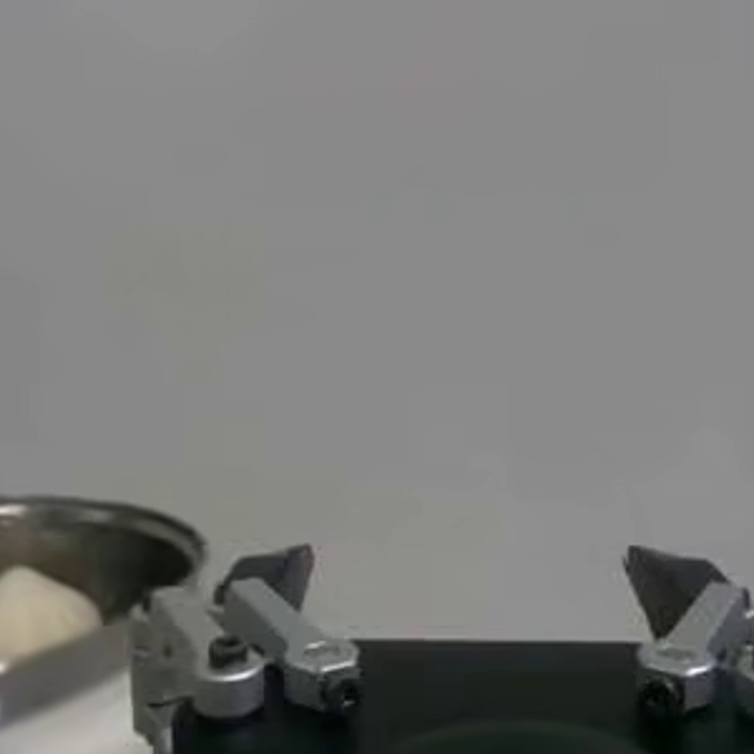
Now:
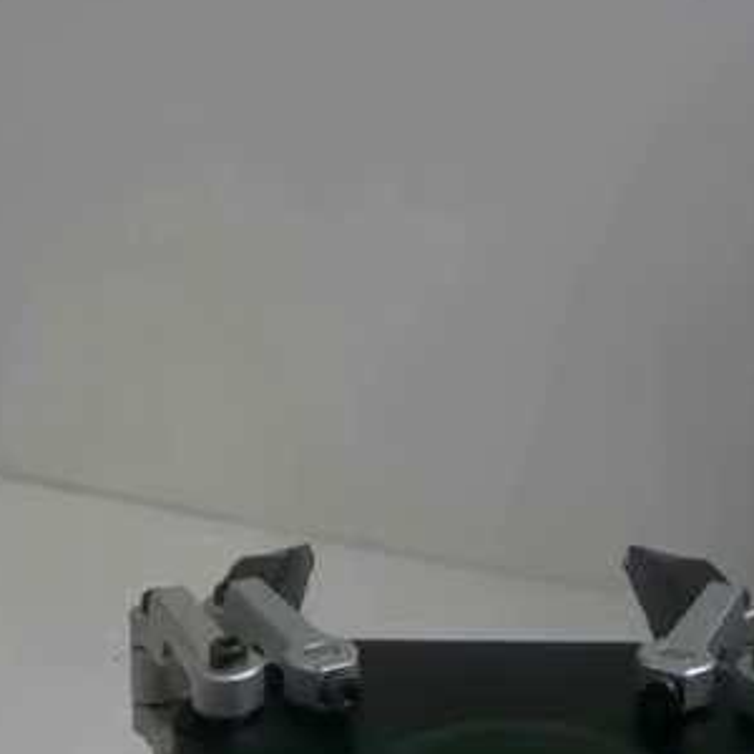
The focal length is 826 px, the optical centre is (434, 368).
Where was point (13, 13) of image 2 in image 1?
[309, 322]
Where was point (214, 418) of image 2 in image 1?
hidden
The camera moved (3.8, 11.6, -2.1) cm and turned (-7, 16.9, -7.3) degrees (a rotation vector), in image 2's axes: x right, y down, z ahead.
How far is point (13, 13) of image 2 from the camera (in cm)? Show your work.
Same point in image 1: (309, 322)
Lens distortion: small
Without the rotation = (309, 322) rotated by (7, -16.9, 7.3) degrees = (51, 176)
Parallax in y = 176 - 13 = 163 px
Pixels from centre = 176 - 368 = -192 px
Depth = (focal length * move down - pixels from centre * move ahead) / parallax = (826 * 11.6 - (-192) * (-2.1)) / 163 = (9581.6 - 403.2) / 163 = 9178.4 / 163 = 56.3 cm
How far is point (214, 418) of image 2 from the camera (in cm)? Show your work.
Same point in image 1: hidden, so can't triangulate
Depth: about 56.4 cm
